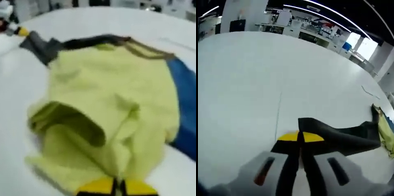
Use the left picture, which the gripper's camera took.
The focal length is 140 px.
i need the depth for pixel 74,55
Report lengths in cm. Looks like 26.3 centimetres.
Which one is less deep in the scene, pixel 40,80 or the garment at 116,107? The nearer one is the garment at 116,107.
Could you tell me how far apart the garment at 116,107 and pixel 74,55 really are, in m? I get 0.167 metres.
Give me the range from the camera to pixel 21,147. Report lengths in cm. Around 15.6 centimetres.
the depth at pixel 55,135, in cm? It's about 14.1 centimetres away.
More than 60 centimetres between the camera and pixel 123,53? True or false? False.
